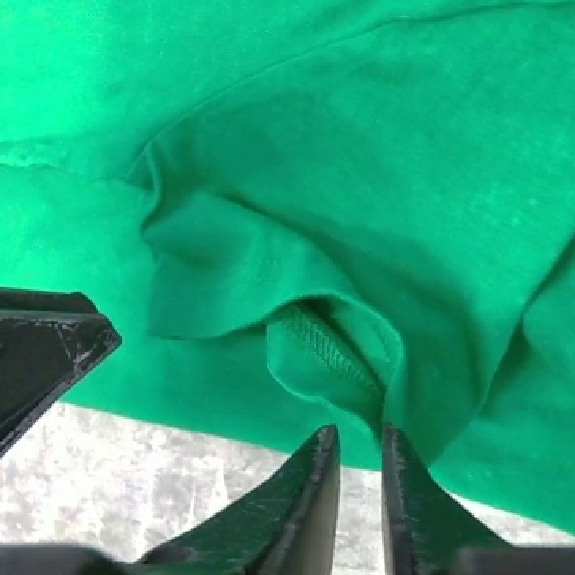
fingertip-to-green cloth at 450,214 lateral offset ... Right by 25 millimetres
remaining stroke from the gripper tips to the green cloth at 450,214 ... 65 millimetres
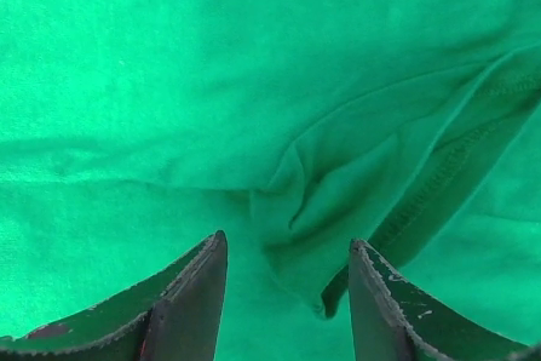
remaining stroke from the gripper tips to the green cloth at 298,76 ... 60 millimetres
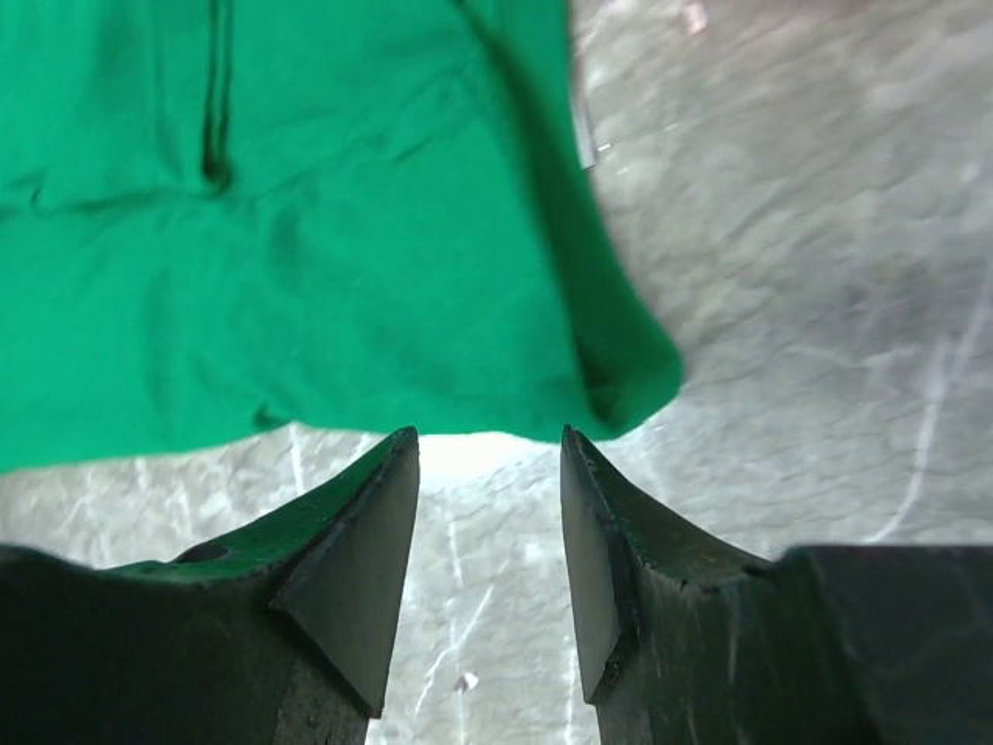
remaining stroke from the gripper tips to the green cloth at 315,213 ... 102 millimetres
